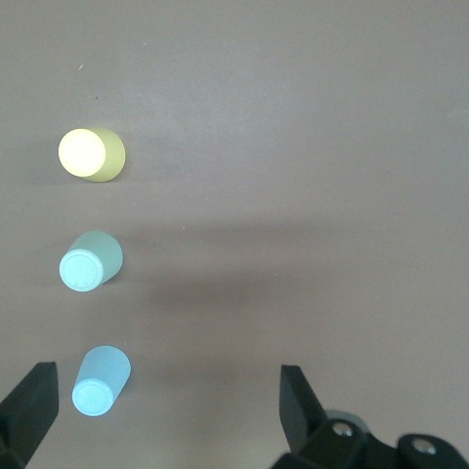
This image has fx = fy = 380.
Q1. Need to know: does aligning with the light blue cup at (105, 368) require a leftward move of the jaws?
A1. Yep.

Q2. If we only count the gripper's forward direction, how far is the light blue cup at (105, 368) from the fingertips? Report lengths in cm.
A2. 35.6 cm.

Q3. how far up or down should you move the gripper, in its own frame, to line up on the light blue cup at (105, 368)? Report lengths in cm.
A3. Down: 17.1 cm.

